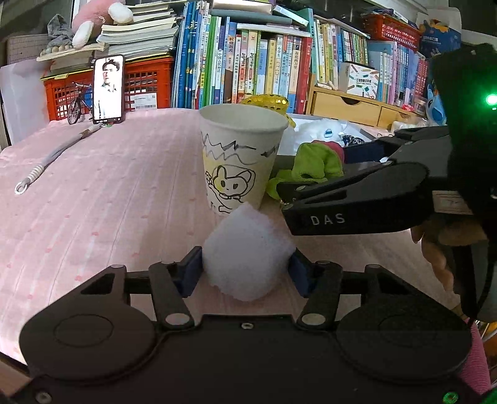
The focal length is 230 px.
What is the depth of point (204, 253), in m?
0.129
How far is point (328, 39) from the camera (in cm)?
54.3
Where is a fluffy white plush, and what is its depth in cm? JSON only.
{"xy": [245, 254], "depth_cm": 12.1}
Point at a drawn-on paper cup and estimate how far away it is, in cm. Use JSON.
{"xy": [240, 136], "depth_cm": 15.9}
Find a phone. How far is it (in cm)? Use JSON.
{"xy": [107, 108], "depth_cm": 42.5}
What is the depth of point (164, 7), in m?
0.395
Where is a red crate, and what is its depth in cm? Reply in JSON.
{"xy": [143, 76], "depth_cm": 46.2}
